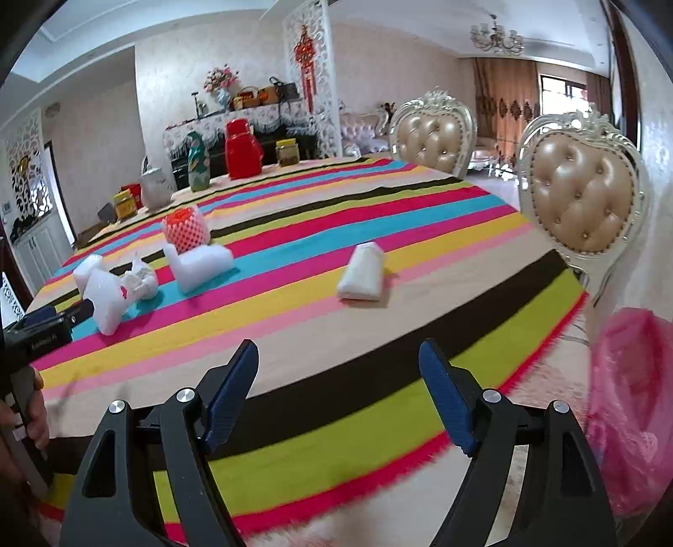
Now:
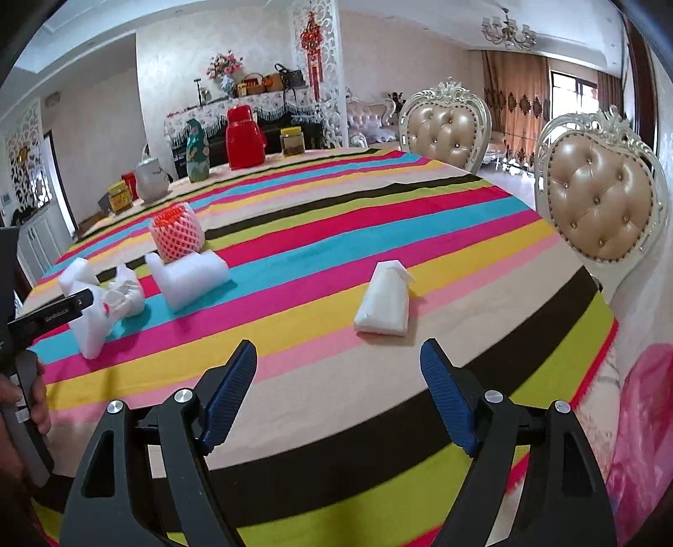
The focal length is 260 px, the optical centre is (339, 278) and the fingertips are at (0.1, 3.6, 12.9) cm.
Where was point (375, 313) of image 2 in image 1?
[353, 280]
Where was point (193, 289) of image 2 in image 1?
[203, 273]
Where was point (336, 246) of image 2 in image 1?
[325, 238]
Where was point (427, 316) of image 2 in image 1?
[399, 287]
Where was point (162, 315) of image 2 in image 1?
[173, 297]
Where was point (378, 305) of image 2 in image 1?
[355, 275]
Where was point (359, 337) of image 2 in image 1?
[342, 302]
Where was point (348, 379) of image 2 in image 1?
[331, 332]
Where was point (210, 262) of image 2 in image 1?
[217, 252]
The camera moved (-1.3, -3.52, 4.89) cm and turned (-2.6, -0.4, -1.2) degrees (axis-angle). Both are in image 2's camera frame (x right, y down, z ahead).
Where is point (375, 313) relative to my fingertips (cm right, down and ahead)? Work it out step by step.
In image 1: (353, 280)
Lens distortion: small
With the camera's turn undone = (353, 280) rotated by (2.6, 0.4, 1.2) degrees = (355, 269)
Shift in y = 269 - 313 = -44 px
Pixels from centre = 269 - 278 = -9 px
Depth = (focal length * move down - pixels from centre * move ahead) / shift = (260 * (-3.52) - (-9) * 4.89) / (-44) = (-915.2 - (-44.01)) / (-44) = -871.19 / (-44) = 19.8 cm
Right of the camera = (x - centre x) * depth / focal length = (375 - 339) * 19.8 / 260 = 2.7 cm
Down from the camera = (y - centre y) * depth / focal length = (313 - 278) * 19.8 / 260 = 2.7 cm
Offset = (right, down, depth) - fingertips = (2.7, 2.7, 19.8) - (0.1, 3.6, 12.9) = (2.6, -0.9, 6.9) cm
Between the fingers? no
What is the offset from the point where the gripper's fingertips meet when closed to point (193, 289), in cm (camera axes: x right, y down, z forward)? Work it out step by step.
In image 1: (203, 273)
Lens distortion: significant, but it mostly cancels in the depth
With the camera's turn undone = (203, 273) rotated by (2.6, 0.4, 1.2) degrees = (205, 258)
Shift in y = 258 - 289 = -31 px
Pixels from centre = 258 - 278 = -20 px
Depth = (focal length * move down - pixels from centre * move ahead) / shift = (260 * (-3.52) - (-20) * 4.89) / (-31) = (-915.2 - (-97.8)) / (-31) = -817.4 / (-31) = 26.4 cm
Right of the camera: about -16.6 cm
Down from the camera: about 1.3 cm
Offset = (right, down, depth) - fingertips = (-16.6, 1.3, 26.4) - (0.1, 3.6, 12.9) = (-16.7, -2.3, 13.5) cm
Between the fingers? no
